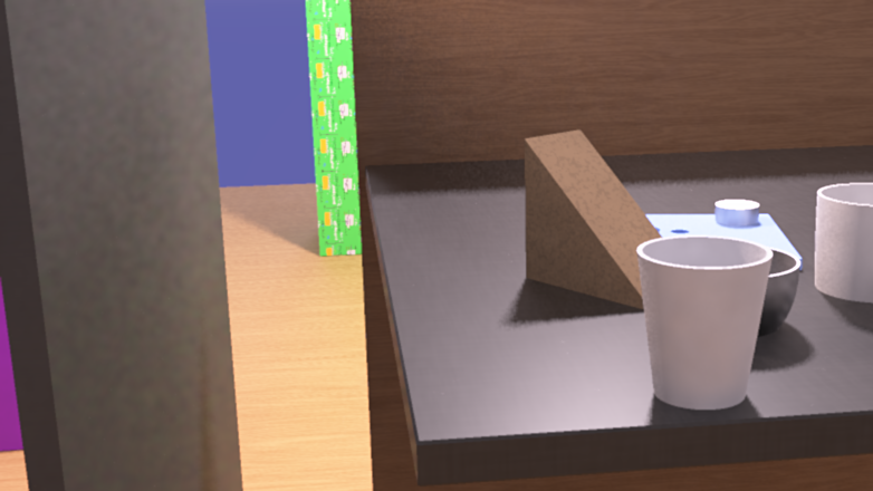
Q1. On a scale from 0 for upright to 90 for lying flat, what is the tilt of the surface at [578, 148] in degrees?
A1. 49°

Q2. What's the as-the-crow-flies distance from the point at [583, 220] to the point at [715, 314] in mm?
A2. 277 millimetres

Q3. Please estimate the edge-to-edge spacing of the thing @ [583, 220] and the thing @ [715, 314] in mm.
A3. 146 millimetres

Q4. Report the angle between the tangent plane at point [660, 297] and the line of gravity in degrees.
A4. 8°

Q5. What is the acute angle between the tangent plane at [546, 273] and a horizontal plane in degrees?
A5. 90°

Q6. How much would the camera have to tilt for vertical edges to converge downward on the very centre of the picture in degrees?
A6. 76°

